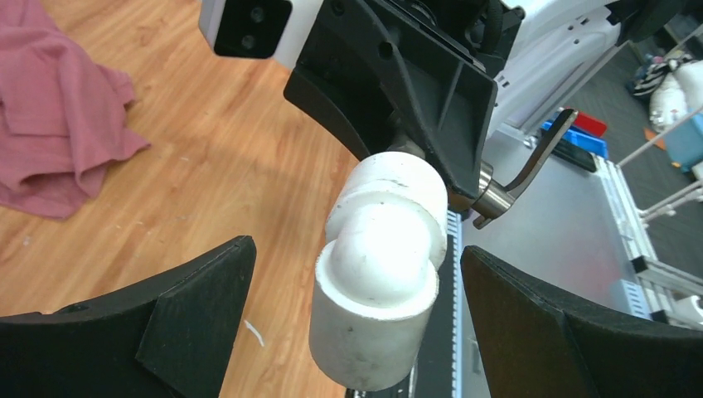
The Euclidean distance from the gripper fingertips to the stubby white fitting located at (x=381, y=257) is 6.6 centimetres.
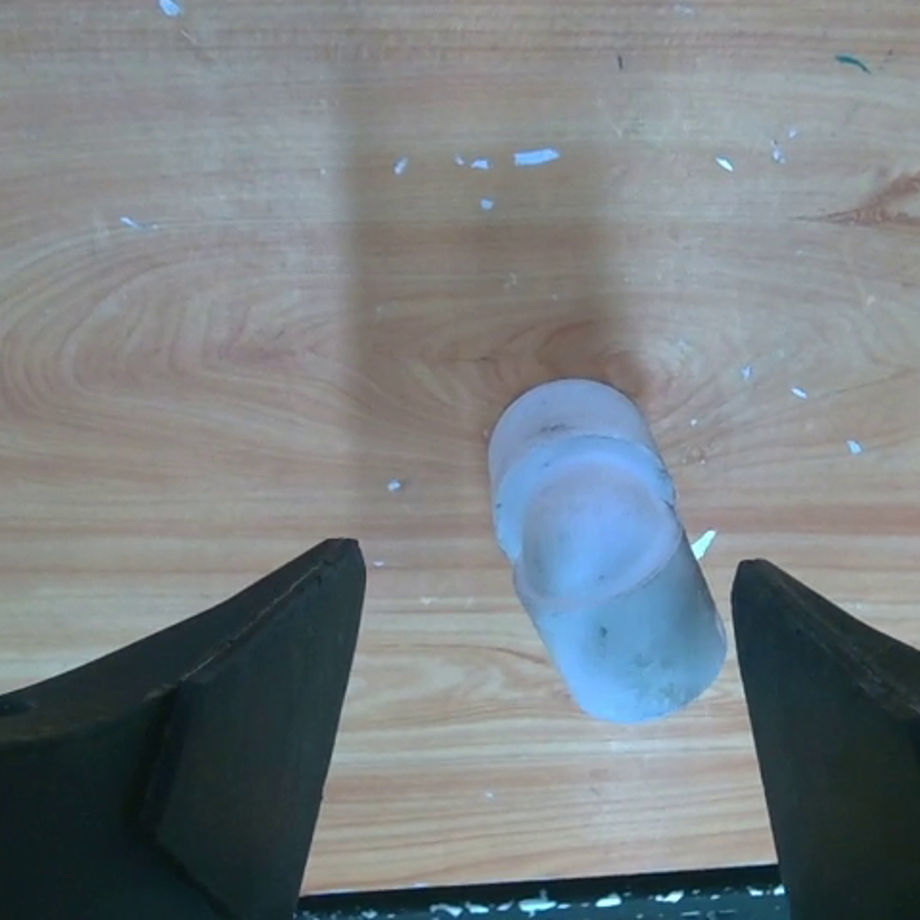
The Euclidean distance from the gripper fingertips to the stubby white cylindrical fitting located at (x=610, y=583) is 1.8 centimetres.
